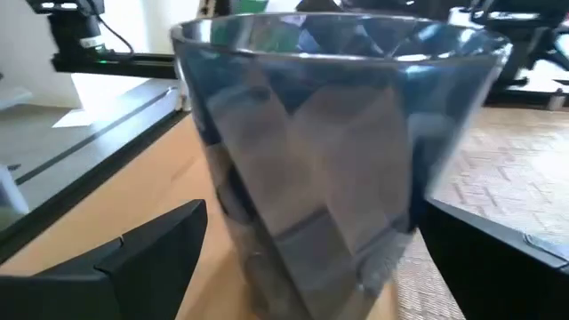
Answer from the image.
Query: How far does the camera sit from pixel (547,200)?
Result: 19.0 cm
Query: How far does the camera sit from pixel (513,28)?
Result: 33.0 cm
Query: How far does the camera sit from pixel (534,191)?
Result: 19.8 cm
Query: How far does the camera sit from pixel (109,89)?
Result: 186.5 cm
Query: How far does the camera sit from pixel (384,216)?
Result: 8.6 cm
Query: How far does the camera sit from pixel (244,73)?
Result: 6.1 cm
